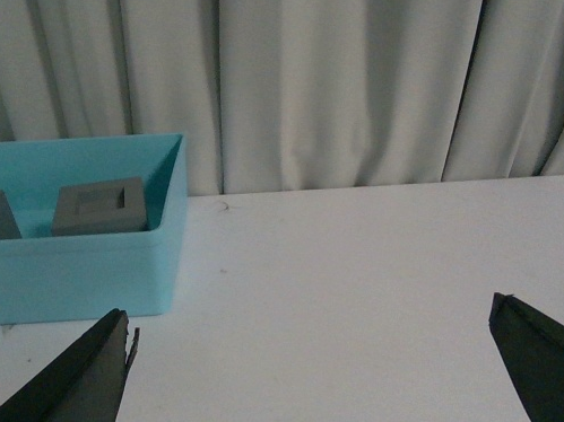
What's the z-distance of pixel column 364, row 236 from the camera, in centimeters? 55.0cm
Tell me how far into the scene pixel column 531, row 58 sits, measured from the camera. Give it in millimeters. 572mm
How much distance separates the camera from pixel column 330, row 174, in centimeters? 64.6cm
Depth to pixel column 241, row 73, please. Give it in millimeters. 538mm
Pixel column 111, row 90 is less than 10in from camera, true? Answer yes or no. no
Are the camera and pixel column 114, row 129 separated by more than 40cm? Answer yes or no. yes
